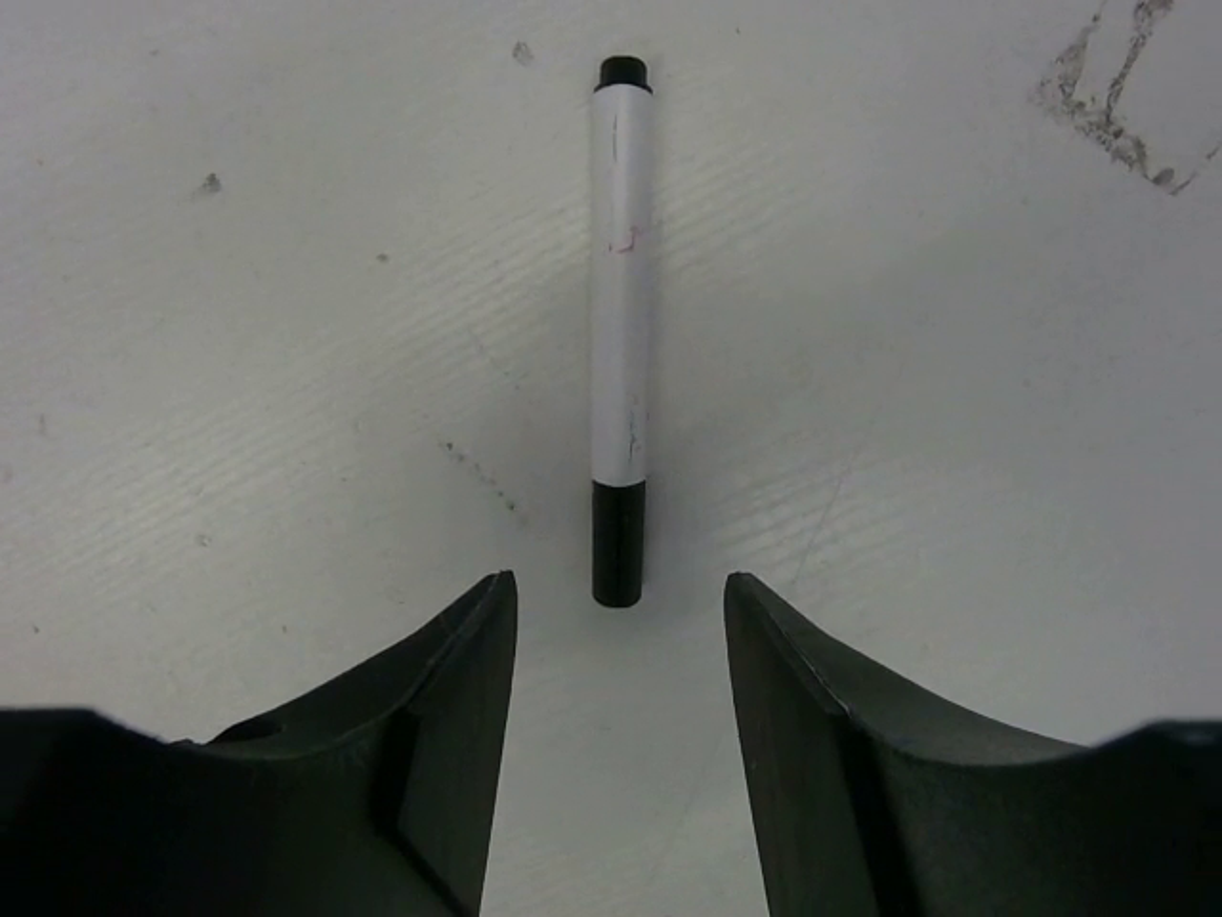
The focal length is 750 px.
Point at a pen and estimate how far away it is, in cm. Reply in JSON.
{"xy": [621, 325], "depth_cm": 17.5}
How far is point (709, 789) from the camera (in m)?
0.202
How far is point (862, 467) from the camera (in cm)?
18.6
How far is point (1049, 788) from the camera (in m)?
0.041
